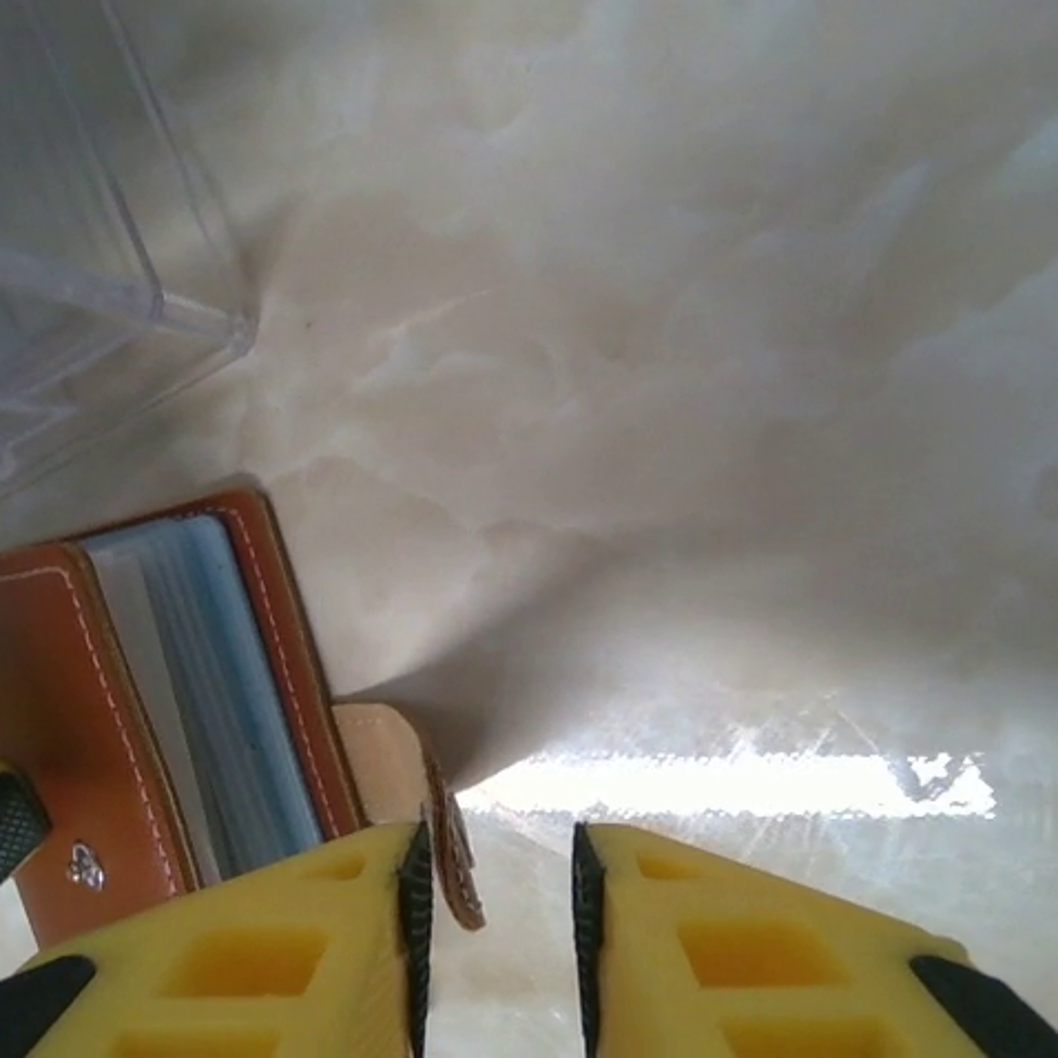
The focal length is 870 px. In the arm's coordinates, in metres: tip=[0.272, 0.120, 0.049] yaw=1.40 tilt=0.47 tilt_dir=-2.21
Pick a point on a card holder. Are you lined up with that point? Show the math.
Card holder: at (34, 682)
Going straight down, the gripper lands at: (615, 714)
Error right in the image ≈ -0.087 m
Error up in the image ≈ 0.001 m
Image right, in the arm's axes = (cos(yaw), sin(yaw)) = (cos(1.40), sin(1.40)) = (0.170, 0.985)
Image up, in the arm's axes = (-sin(yaw), cos(yaw)) = (-0.985, 0.170)
Move = error right × image right + error up × image up = -0.087 × (0.170, 0.985) + 0.001 × (-0.985, 0.170) = (-0.016, -0.086) m
Target = tip + move = (0.272, 0.120) + (-0.016, -0.086) = (0.256, 0.034) m
Distance to move = √((-0.016)² + (-0.086)²) = 0.087 m
Lined up (within 0.02 m)? 0.087 ≥ 0.02, so no
